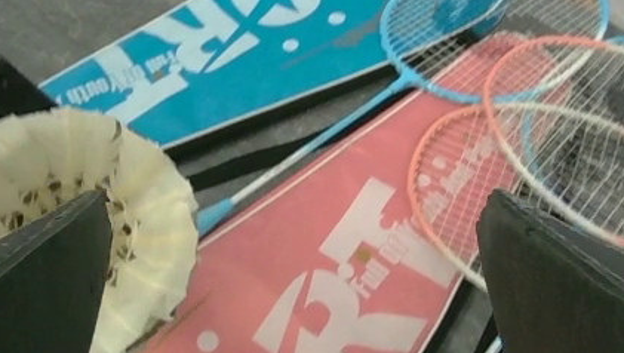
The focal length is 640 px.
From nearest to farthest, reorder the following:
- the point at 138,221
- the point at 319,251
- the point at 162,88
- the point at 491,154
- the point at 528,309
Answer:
the point at 528,309 → the point at 138,221 → the point at 319,251 → the point at 491,154 → the point at 162,88

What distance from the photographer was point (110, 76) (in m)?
0.63

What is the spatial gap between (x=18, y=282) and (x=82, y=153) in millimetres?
72

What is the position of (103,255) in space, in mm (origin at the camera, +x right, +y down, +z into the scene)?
(-46, 17, 142)

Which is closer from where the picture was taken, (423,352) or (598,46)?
(423,352)

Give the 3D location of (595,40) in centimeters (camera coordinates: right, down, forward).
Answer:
(26.9, -12.9, 60.5)

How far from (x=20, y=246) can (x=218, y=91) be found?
52.1cm

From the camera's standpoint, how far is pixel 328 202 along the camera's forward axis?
1.790 feet

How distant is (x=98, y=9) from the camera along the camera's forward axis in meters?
0.71

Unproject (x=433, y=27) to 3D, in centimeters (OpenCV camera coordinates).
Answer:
(12.3, -15.2, 64.3)

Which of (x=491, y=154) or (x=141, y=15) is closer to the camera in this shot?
(x=491, y=154)

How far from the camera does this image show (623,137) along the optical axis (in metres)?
0.55

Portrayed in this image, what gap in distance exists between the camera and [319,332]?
0.48 meters

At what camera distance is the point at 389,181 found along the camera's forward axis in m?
0.55

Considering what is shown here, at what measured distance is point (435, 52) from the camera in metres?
0.63

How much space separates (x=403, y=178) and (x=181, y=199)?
1.279 ft

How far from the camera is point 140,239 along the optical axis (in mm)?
178

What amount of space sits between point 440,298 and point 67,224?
411 mm

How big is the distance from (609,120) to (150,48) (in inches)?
17.50

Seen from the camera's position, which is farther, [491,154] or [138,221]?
[491,154]

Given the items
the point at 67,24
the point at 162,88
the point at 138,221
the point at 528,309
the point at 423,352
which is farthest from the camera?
the point at 67,24

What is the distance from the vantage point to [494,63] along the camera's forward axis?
60.7 cm
